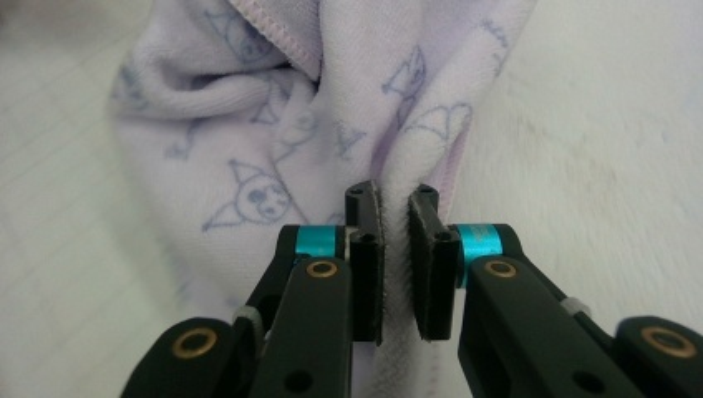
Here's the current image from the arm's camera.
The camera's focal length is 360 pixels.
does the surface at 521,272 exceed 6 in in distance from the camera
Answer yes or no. no
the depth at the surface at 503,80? I'd say 16.8 cm.
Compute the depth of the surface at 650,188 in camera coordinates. That's 13.3 cm.
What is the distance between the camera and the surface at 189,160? The surface at 189,160 sits about 14.8 cm away.
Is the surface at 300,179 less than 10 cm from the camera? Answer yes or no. no
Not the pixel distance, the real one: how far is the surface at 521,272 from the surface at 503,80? They're about 12.8 cm apart.
